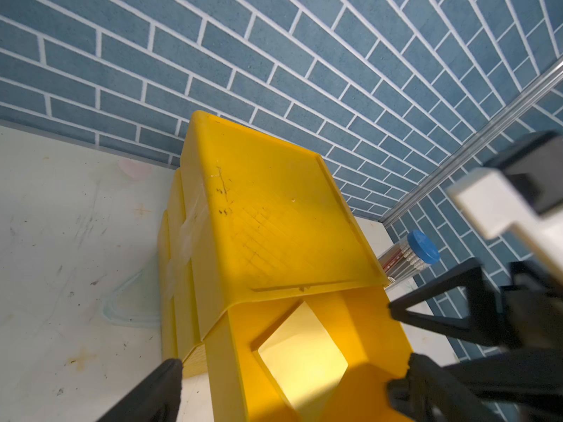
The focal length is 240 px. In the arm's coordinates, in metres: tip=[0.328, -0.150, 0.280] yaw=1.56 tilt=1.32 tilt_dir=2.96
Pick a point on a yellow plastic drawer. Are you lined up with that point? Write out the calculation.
Yellow plastic drawer: at (275, 241)
Where the gripper would land if it went straight down: (227, 399)
Gap right in the image ≈ 0.012 m
Gap up in the image ≈ 0.104 m
Image right, in the arm's axes = (cos(yaw), sin(yaw)) = (cos(1.56), sin(1.56)) = (0.011, 1.000)
Image up, in the arm's axes = (-sin(yaw), cos(yaw)) = (-1.000, 0.011)
Move = gap right · image right + gap up · image up = 0.012 · (0.011, 1.000) + 0.104 · (-1.000, 0.011) = (-0.104, 0.013) m
New position = tip + move = (0.328, -0.150) + (-0.104, 0.013) = (0.224, -0.137) m
Distance to move = √((-0.104)² + 0.013²) = 0.105 m
Lined up (within 0.02 m)? 0.105 ≥ 0.02, so no
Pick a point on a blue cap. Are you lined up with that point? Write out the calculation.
Blue cap: at (421, 243)
Where the gripper would land if it went straight down: (227, 399)
Gap right in the image ≈ 0.312 m
Gap up in the image ≈ 0.252 m
Image right, in the arm's axes = (cos(yaw), sin(yaw)) = (cos(1.56), sin(1.56)) = (0.011, 1.000)
Image up, in the arm's axes = (-sin(yaw), cos(yaw)) = (-1.000, 0.011)
Move = gap right · image right + gap up · image up = 0.312 · (0.011, 1.000) + 0.252 · (-1.000, 0.011) = (-0.249, 0.315) m
New position = tip + move = (0.328, -0.150) + (-0.249, 0.315) = (0.079, 0.165) m
Distance to move = √((-0.249)² + 0.315²) = 0.402 m
Lined up (within 0.02 m)? 0.402 ≥ 0.02, so no
